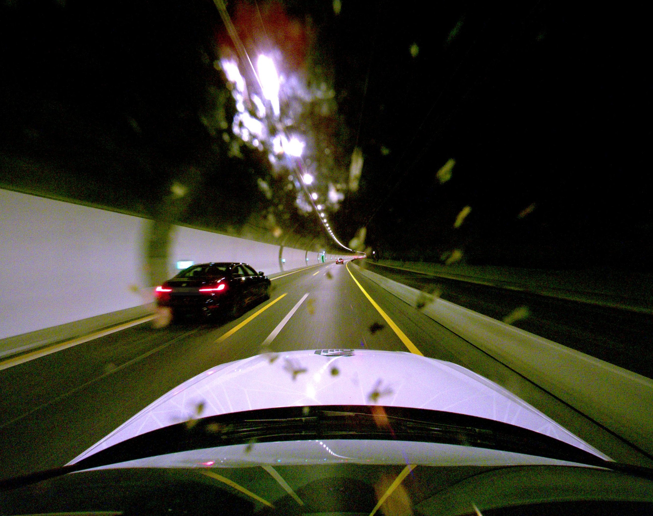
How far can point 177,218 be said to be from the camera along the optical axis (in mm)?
10208

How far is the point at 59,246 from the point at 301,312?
6.33 m

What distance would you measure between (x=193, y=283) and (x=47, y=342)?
275 cm

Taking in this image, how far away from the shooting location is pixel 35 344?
4.43m

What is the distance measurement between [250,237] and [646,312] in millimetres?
19233

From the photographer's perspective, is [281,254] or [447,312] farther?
[281,254]

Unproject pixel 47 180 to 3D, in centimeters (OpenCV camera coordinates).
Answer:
(-646, -172, 558)

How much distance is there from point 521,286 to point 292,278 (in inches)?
569

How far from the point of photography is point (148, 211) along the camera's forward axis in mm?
8651

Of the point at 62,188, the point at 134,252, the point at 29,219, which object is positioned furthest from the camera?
the point at 134,252

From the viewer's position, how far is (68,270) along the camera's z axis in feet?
20.9

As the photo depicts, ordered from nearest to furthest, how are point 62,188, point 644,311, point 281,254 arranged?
point 62,188
point 644,311
point 281,254

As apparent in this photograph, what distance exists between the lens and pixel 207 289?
5034 mm

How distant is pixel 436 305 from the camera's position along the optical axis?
575 centimetres

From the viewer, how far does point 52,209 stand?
5875mm

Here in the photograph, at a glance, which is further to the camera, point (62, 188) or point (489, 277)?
point (489, 277)

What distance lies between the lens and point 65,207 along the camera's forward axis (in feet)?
20.1

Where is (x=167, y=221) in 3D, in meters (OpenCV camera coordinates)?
(-6.54, -1.39, 9.75)

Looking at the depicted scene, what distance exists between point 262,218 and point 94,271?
12.3m

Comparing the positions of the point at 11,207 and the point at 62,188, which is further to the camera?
the point at 62,188

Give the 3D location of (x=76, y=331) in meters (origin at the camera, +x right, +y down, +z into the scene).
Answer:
(-5.38, 1.57, 5.16)

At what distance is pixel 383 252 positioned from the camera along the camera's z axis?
183ft

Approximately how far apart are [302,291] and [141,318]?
7365 mm
